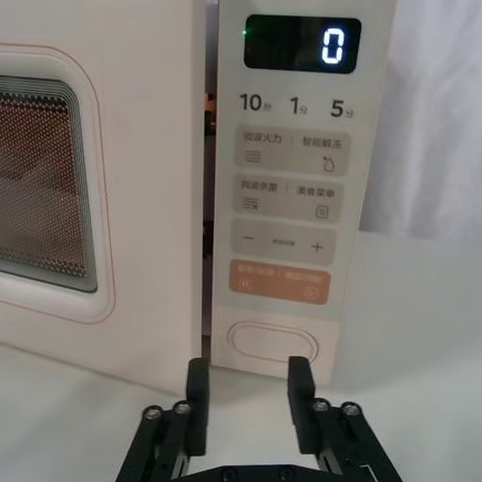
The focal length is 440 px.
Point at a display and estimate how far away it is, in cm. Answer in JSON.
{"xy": [320, 44], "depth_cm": 20.3}
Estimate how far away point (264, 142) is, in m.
0.228
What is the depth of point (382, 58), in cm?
20.0
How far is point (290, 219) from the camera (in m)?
0.242
